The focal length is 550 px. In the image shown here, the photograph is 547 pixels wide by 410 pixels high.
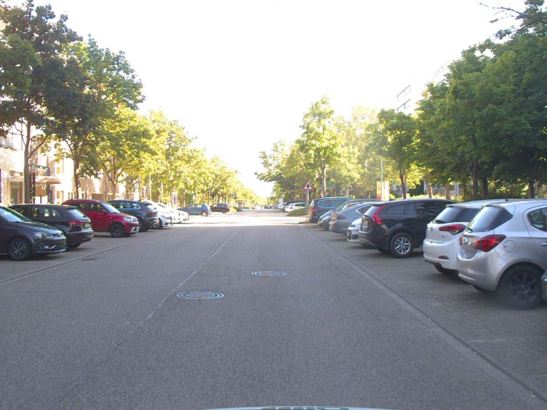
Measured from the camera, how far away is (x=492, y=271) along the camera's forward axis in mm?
7771

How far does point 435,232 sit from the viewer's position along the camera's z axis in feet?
35.4

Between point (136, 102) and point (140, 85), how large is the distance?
1.09 meters

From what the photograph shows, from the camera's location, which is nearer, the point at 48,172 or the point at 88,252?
the point at 88,252

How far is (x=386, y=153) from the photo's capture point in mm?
36137

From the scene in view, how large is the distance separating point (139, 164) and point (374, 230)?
31.7 m

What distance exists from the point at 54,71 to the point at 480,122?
20335mm

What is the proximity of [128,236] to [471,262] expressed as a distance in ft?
66.7

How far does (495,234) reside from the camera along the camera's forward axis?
7886mm

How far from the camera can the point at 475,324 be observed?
273 inches

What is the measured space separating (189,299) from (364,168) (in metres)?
57.5

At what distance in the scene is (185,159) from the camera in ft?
206

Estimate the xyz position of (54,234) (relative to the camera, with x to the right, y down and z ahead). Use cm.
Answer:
(-600, 76, 1514)

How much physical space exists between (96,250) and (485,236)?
13.5 m

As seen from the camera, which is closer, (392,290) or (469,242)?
(469,242)

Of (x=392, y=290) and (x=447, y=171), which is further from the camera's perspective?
(x=447, y=171)

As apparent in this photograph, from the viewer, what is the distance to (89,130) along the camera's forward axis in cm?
3043

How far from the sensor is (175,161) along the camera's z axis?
61.7 metres

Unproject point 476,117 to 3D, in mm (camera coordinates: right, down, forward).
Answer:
(8172, -3365, 22140)

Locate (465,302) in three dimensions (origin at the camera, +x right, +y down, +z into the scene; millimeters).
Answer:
(2921, 1419, 8380)

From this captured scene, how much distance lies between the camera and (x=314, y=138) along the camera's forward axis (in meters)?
41.6

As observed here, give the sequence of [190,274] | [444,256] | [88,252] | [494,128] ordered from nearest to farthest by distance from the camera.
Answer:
1. [444,256]
2. [190,274]
3. [88,252]
4. [494,128]

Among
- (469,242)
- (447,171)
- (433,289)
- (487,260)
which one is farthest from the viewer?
(447,171)
